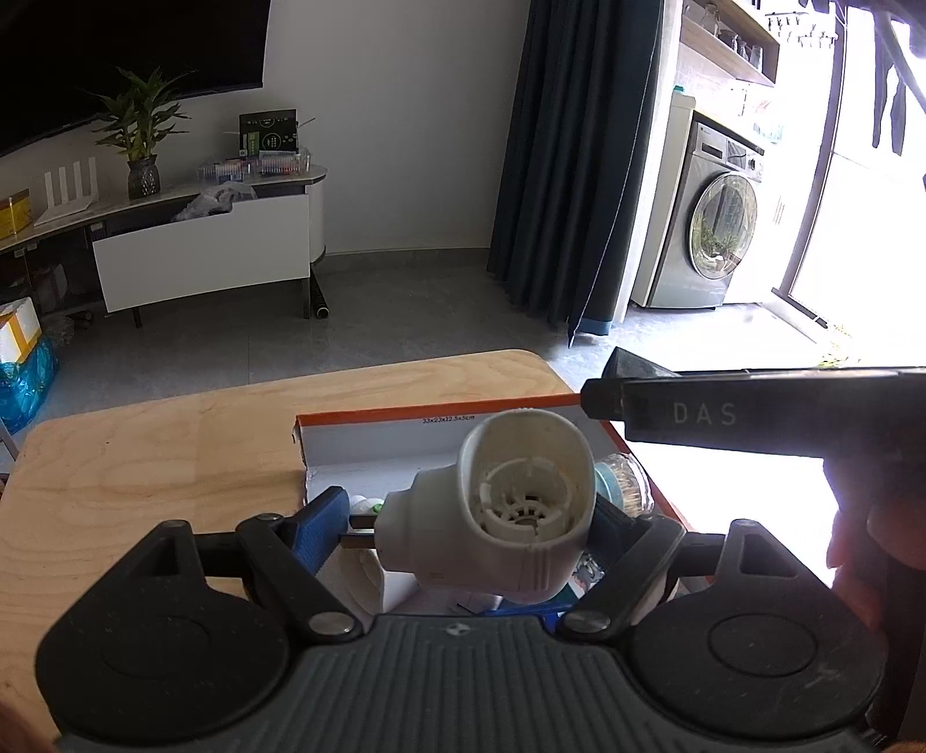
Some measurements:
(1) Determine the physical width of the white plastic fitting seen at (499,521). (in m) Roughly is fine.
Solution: 0.05 meters, roughly.
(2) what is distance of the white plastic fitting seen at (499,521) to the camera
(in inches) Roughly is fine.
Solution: Roughly 4 inches.
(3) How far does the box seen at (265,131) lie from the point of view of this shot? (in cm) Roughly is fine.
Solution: About 106 centimeters from the camera.
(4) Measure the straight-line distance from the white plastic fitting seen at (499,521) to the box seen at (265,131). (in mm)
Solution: roughly 1418 millimeters
